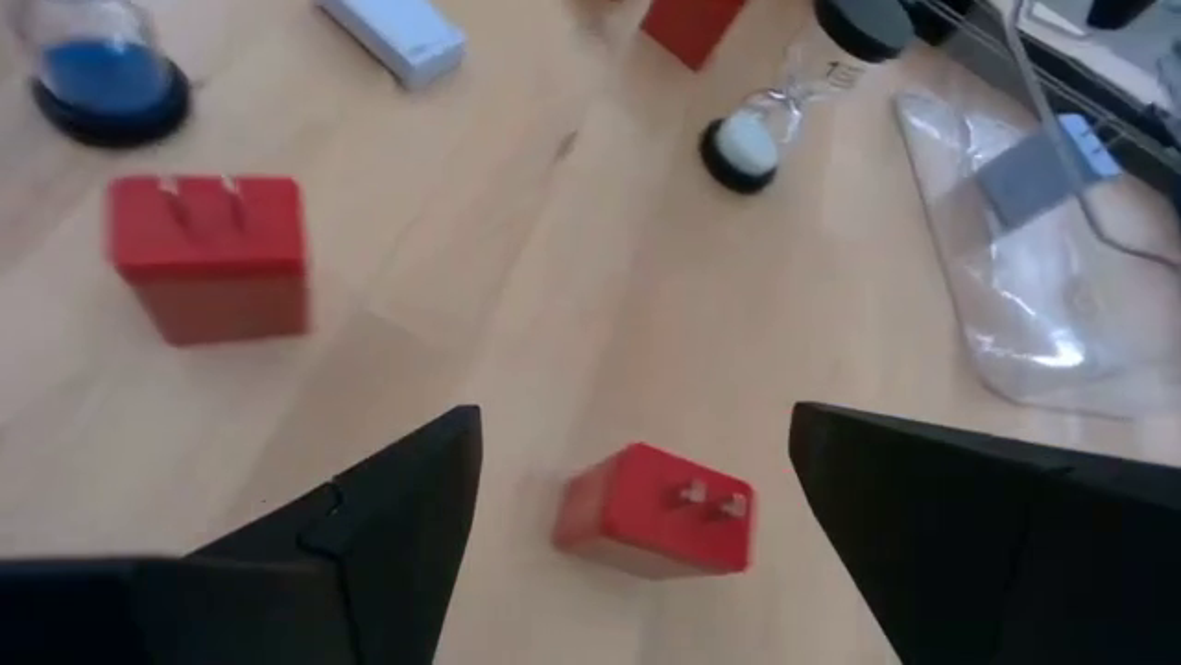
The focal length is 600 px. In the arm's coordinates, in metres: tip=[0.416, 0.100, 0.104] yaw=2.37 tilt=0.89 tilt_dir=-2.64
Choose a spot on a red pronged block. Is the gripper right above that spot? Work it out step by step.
Red pronged block: pixel (657, 512)
Going straight down, the gripper lands at: (506, 530)
Gap right in the image: about 0.033 m
Gap up in the image: about 0.000 m
Image right, in the arm's axes = (cos(yaw), sin(yaw)) = (cos(2.37), sin(2.37)) = (-0.717, 0.697)
Image up, in the arm's axes = (-sin(yaw), cos(yaw)) = (-0.697, -0.717)
Move = gap right * image right + gap up * image up = 0.033 * (-0.717, 0.697) + 0.000 * (-0.697, -0.717) = (-0.024, 0.023) m
Goal = tip + move = (0.416, 0.100) + (-0.024, 0.023) = (0.392, 0.123) m
Length of the move = sqrt((-0.024)^2 + 0.023^2) = 0.033 m
Lined up (within 0.02 m)? 0.033 >= 0.02, so no
